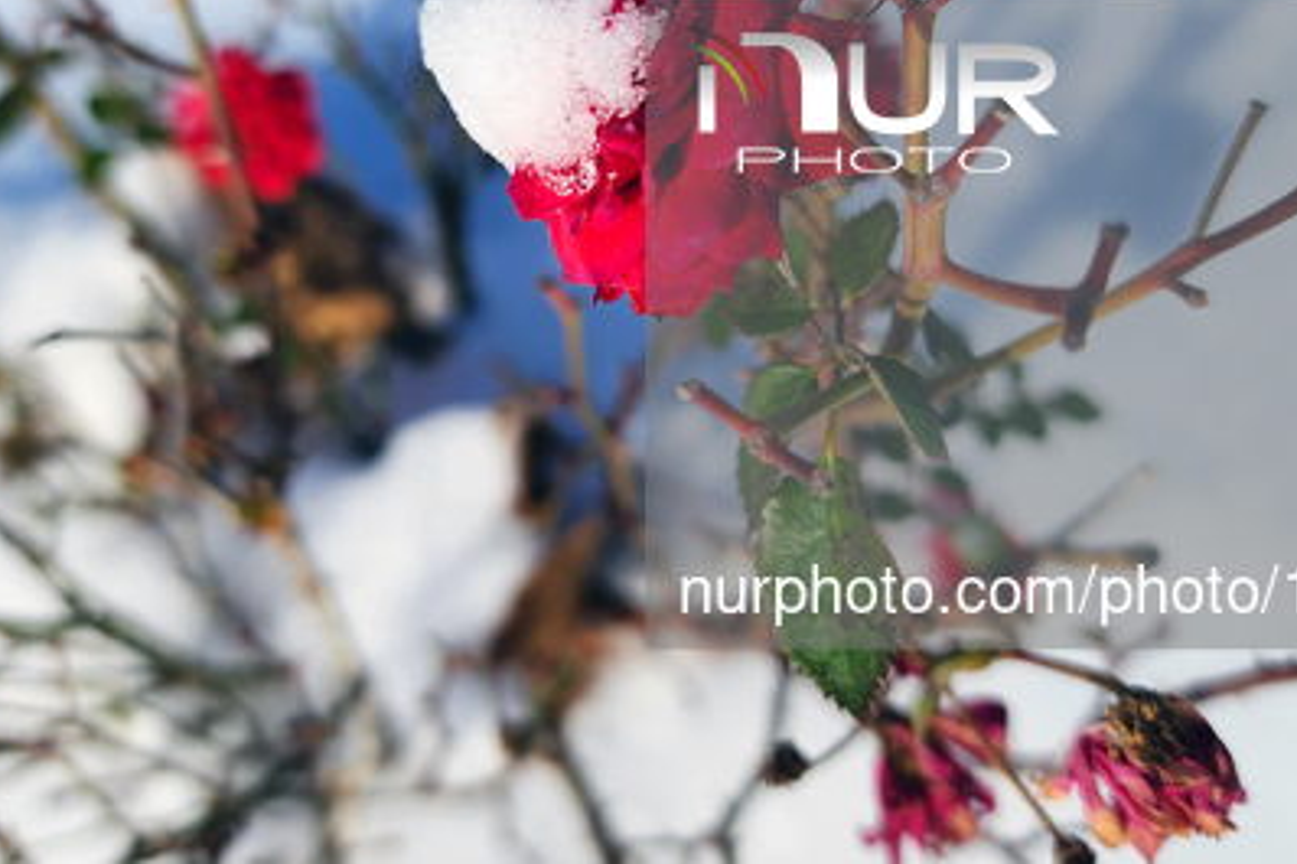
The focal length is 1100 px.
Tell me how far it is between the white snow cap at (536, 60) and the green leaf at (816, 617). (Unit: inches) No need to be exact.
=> 4 in
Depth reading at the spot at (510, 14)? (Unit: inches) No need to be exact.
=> 6 in
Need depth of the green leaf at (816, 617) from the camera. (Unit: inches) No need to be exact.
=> 7 in
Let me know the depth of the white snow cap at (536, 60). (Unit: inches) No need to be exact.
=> 6 in
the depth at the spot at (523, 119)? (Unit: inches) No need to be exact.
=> 6 in
